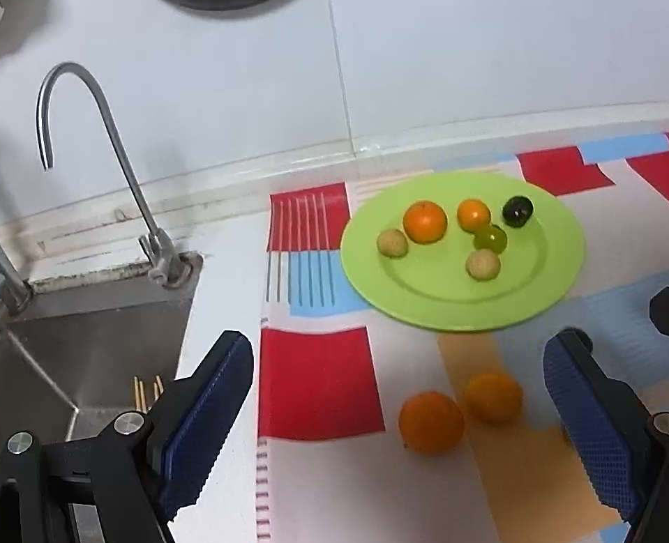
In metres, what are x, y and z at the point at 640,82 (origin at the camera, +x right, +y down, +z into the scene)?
(0.387, -0.237, 0.406)

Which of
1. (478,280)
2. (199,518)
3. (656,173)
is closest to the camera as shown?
(199,518)

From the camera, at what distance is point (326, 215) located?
0.44 m

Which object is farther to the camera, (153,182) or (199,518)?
(153,182)

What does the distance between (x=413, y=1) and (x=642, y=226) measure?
326 millimetres

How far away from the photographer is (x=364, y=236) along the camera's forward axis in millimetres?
392

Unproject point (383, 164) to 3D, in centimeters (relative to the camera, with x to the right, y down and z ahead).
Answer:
(5.3, -11.8, 46.3)

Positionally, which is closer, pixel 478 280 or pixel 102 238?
pixel 478 280

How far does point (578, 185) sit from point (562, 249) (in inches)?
5.40

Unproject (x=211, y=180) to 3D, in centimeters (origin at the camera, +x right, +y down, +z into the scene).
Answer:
(-14.6, -10.2, 47.8)

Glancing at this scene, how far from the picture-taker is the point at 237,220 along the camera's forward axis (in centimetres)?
48.7

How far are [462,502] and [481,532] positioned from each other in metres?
0.02

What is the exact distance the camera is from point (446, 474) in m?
0.23

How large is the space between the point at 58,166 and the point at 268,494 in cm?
46.0

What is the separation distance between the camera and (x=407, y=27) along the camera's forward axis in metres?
0.38

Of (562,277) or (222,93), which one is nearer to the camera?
(562,277)

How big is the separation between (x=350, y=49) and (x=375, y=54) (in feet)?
0.09

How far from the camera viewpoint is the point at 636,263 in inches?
12.33

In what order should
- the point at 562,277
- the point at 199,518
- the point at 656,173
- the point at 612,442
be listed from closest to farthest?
the point at 612,442
the point at 199,518
the point at 562,277
the point at 656,173

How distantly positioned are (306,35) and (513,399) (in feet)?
1.21

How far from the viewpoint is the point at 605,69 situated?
39.8 cm

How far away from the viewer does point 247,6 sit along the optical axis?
35.0cm

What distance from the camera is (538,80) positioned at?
1.355 feet
